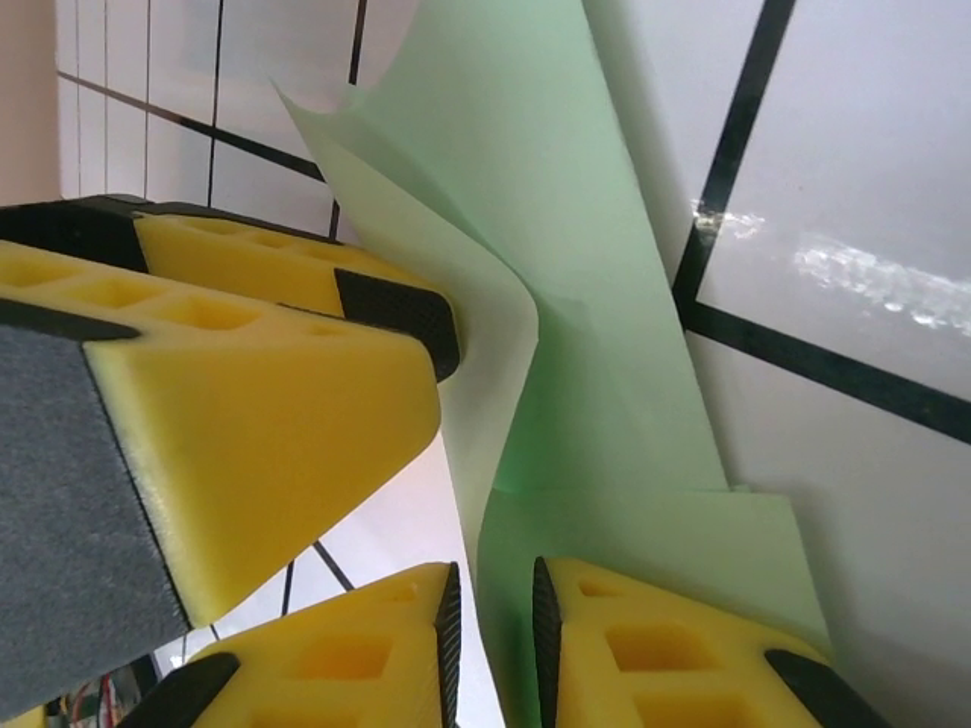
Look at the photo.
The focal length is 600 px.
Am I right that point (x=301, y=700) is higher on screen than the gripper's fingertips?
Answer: No.
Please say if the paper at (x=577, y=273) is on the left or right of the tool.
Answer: Right!
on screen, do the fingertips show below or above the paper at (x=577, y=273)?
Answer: The fingertips appear below the paper at (x=577, y=273) in the camera image.
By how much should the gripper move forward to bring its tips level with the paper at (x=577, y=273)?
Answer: The paper at (x=577, y=273) is 21 millimetres ahead.
